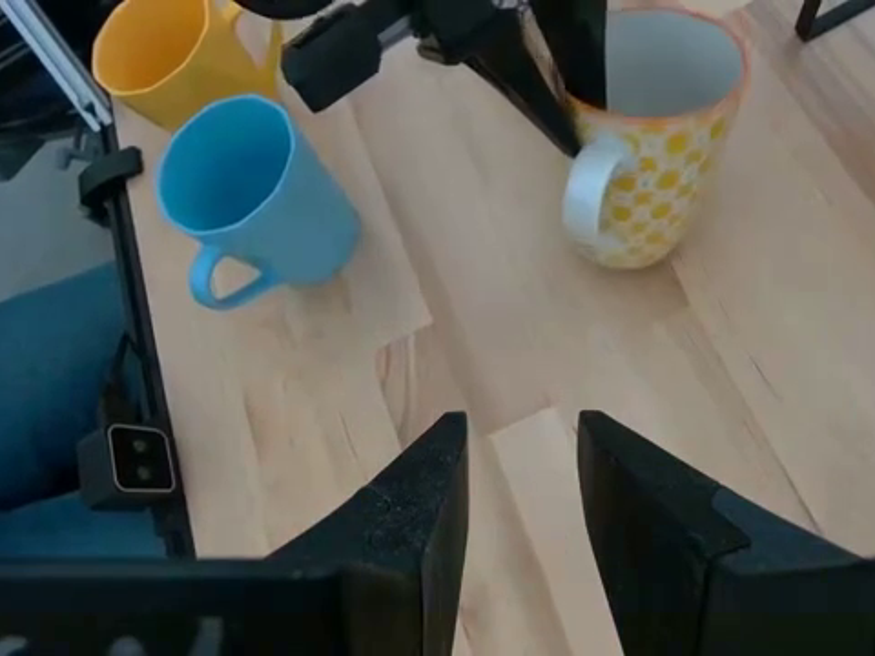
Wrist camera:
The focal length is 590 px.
**Question:** Left/right offset of the cup at (x=192, y=61) with respect to the end effector?
a. left: 18.0 cm
b. right: 18.0 cm
**Answer:** a

**Question:** What lateral offset do the fingertips have to make up to be aligned with the handle at (x=606, y=157)?
a. right: 4.5 cm
b. left: 4.5 cm
**Answer:** a

**Question:** Right or left: which way to slide the gripper toward the mug at (x=292, y=206)?
a. right
b. left
**Answer:** b

**Question:** Looking at the wrist feed, should the fingers be moved up or down to point at the cup at (x=192, y=61)?
a. up
b. down
**Answer:** a

**Question:** Before grasping, in my camera's picture, do I need to go up or down to point straight at the handle at (x=606, y=157)?
a. up
b. down
**Answer:** a

